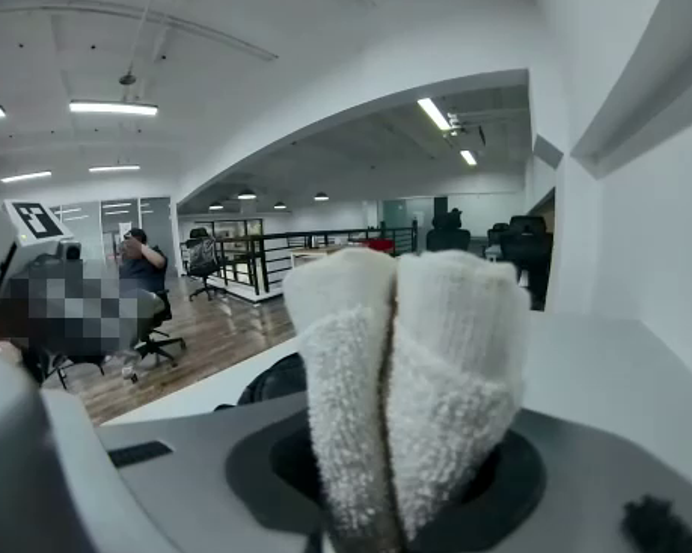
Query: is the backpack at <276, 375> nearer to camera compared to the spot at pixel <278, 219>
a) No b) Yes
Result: b
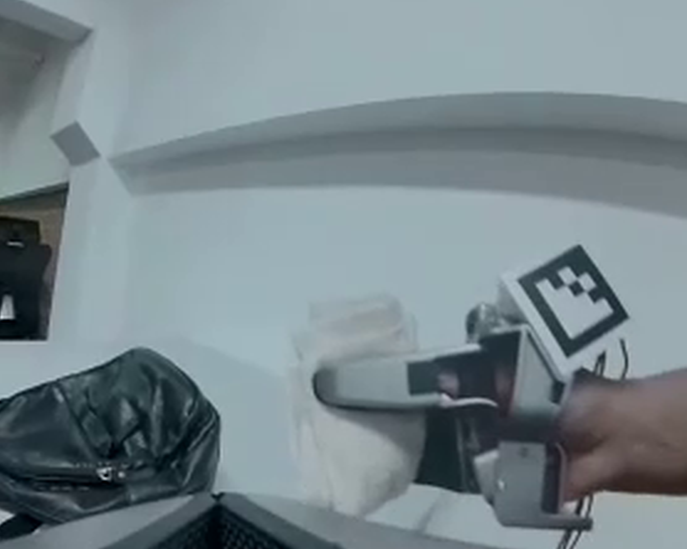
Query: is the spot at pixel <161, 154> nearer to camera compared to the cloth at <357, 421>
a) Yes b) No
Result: b
